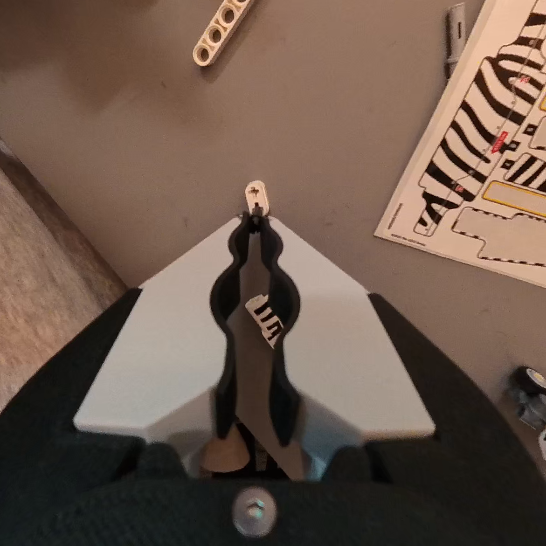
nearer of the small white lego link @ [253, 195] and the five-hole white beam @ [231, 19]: The five-hole white beam
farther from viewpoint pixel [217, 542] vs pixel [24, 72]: Pixel [24, 72]
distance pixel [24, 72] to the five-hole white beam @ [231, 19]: 94 millimeters
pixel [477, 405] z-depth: 71 millimeters
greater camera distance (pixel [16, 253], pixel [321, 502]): Pixel [16, 253]
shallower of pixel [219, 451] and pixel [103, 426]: Pixel [103, 426]
